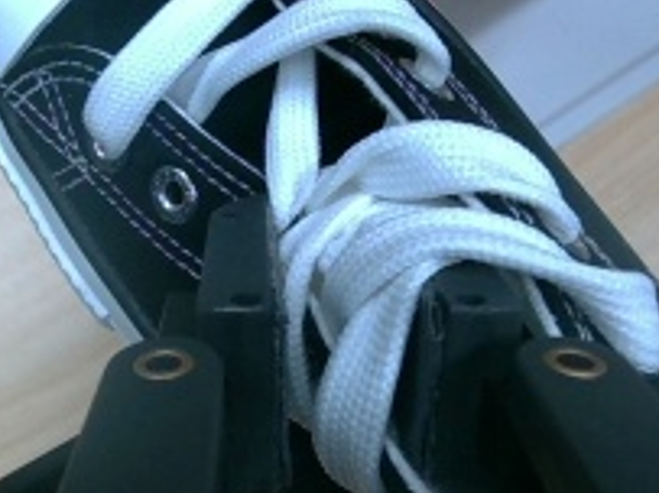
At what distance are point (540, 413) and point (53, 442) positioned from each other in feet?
0.693

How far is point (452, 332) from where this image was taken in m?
0.086

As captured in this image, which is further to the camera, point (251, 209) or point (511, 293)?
point (251, 209)

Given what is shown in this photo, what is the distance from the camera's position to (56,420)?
0.241 meters

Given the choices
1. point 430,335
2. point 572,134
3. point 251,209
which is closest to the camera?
point 430,335

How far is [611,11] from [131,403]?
0.272m

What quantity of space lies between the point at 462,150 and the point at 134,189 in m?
0.058

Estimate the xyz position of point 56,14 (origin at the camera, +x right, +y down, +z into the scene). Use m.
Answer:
(-0.050, -0.043, 0.128)

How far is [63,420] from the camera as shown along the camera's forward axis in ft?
0.791

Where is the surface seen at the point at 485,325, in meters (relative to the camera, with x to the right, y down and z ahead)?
(0.019, 0.010, 0.086)

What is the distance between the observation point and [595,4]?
28.4cm

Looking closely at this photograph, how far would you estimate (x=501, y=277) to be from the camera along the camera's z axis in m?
0.094

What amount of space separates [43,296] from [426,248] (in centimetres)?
19.5

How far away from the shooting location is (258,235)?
0.102m

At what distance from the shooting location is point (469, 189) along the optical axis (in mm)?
104

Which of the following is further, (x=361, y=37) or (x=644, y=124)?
(x=644, y=124)

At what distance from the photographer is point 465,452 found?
3.57 inches
